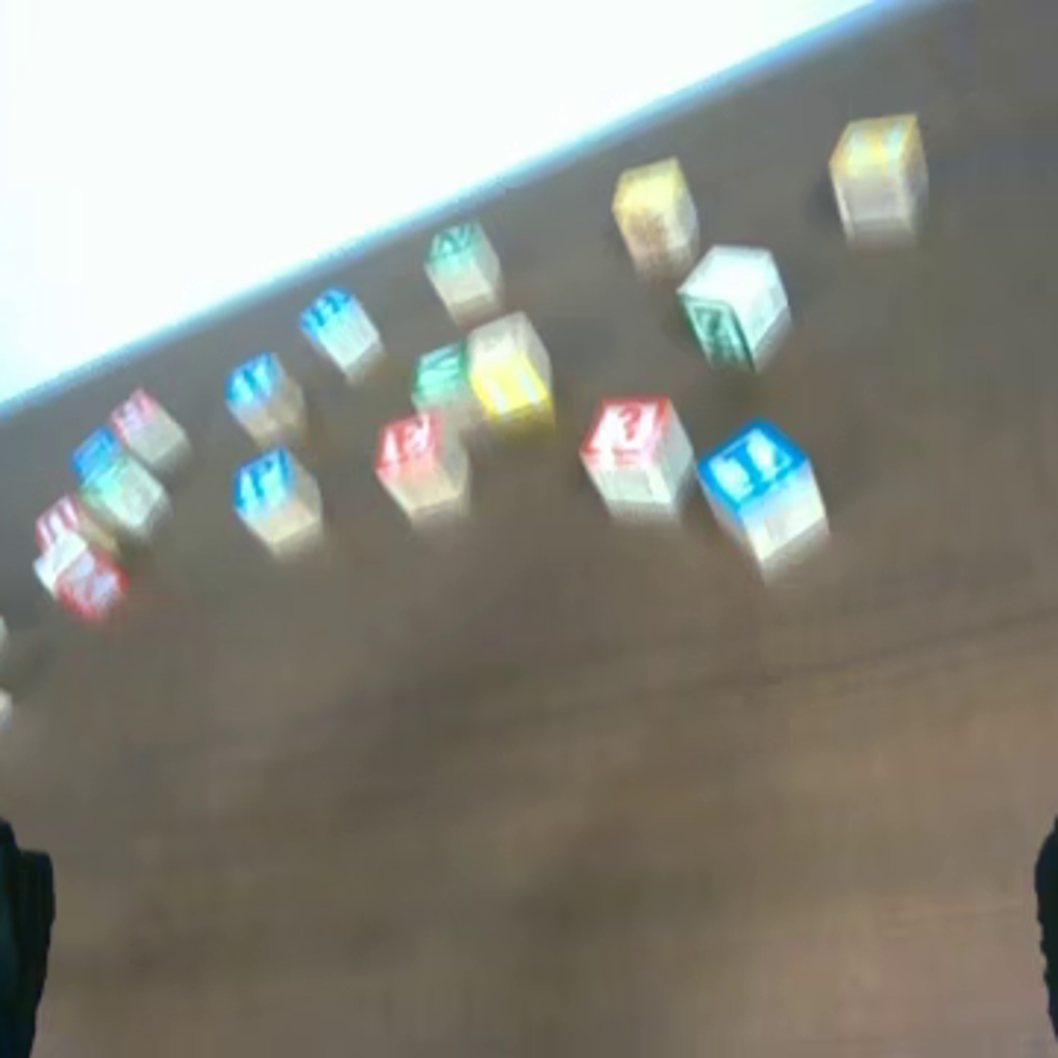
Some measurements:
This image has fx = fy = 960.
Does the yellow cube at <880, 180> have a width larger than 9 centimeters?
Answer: No.
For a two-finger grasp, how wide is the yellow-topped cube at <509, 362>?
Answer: 3.7 centimeters.
